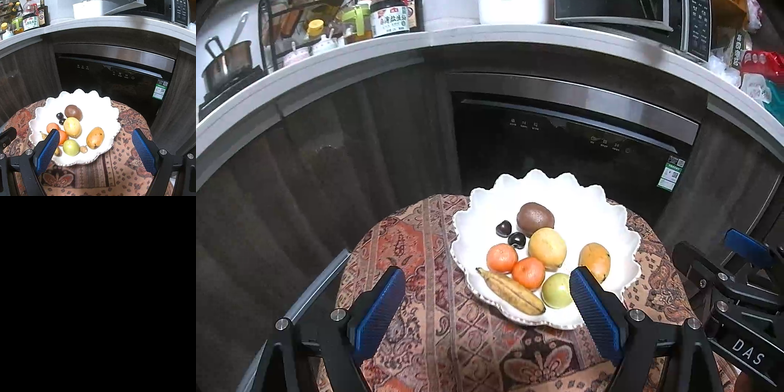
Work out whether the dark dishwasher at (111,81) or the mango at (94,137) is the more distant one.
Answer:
dark dishwasher
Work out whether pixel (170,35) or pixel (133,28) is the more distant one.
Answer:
pixel (133,28)
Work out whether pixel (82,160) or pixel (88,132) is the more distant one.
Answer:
pixel (88,132)
